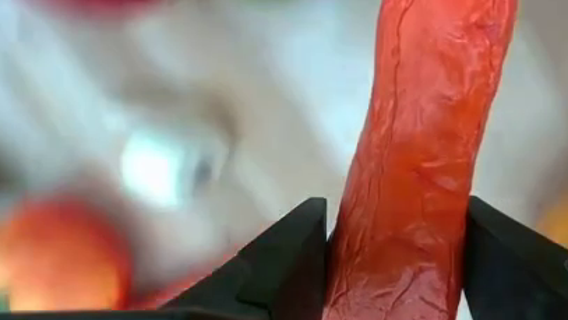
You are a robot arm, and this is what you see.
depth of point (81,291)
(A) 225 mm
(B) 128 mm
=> (A)
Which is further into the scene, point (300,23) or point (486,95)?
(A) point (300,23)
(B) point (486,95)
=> (A)
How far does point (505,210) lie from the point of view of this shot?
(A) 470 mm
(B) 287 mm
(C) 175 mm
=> (C)
